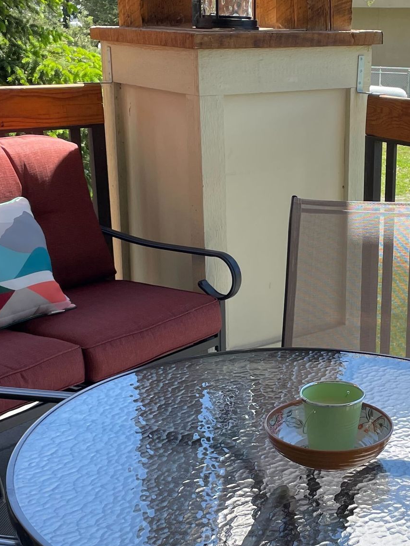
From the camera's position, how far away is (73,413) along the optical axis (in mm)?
1681

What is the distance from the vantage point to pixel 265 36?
308cm

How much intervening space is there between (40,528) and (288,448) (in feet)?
1.26

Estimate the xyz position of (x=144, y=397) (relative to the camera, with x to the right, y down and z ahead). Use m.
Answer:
(-0.12, 0.25, 1.75)

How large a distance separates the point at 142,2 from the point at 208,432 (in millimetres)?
2217

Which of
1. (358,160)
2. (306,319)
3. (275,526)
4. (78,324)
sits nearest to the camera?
(275,526)

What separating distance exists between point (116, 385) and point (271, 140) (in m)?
1.68

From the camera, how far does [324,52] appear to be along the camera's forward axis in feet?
10.8

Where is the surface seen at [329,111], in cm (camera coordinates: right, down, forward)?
(48, -61, 339)

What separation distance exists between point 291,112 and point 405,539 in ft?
7.54

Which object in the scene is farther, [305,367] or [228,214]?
[228,214]

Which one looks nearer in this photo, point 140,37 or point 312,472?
point 312,472

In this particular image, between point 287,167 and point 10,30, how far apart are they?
329cm

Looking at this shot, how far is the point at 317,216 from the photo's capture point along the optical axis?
2.34 metres

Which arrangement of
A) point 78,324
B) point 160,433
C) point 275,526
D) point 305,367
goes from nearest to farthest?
point 275,526 → point 160,433 → point 305,367 → point 78,324

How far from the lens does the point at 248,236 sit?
333 cm

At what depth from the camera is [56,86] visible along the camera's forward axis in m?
3.44

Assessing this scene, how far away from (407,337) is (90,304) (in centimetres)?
118

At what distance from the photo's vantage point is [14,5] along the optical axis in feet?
19.4

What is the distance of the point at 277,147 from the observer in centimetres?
330

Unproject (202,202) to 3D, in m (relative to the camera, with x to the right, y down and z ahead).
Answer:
(0.00, -0.24, 3.15)

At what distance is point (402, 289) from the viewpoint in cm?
227

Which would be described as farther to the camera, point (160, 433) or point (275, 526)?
point (160, 433)
